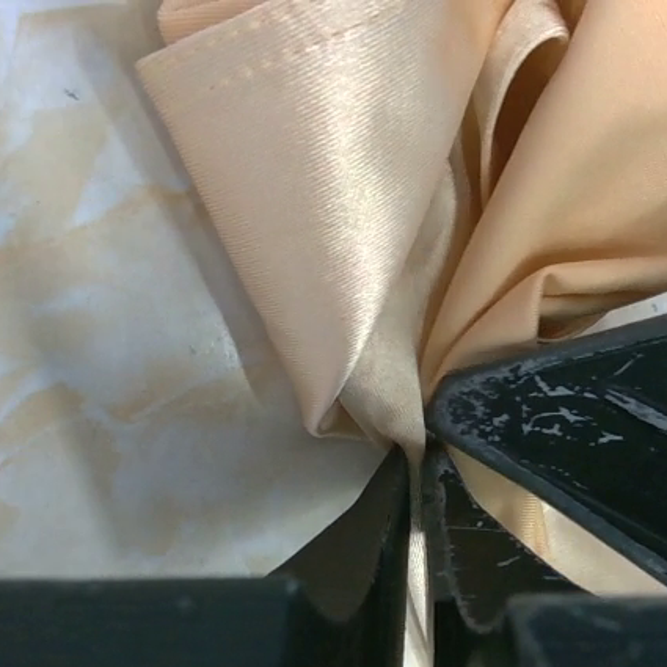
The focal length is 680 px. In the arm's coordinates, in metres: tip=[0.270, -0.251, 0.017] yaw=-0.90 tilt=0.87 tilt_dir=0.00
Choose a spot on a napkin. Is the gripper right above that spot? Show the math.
Napkin: pixel (369, 173)
Spot straight below the gripper: (400, 457)
Error right in the image ≈ -0.020 m
Error up in the image ≈ 0.060 m
Image right, in the arm's axes = (cos(yaw), sin(yaw)) = (cos(-0.90), sin(-0.90)) = (0.622, -0.783)
Image up, in the arm's axes = (-sin(yaw), cos(yaw)) = (0.783, 0.622)
Move = error right · image right + error up · image up = -0.020 · (0.622, -0.783) + 0.060 · (0.783, 0.622) = (0.035, 0.053) m
New position = tip + move = (0.270, -0.251) + (0.035, 0.053) = (0.305, -0.198) m
Distance to move = √(0.035² + 0.053²) = 0.064 m
Lined up (within 0.02 m)? 0.064 ≥ 0.02, so no
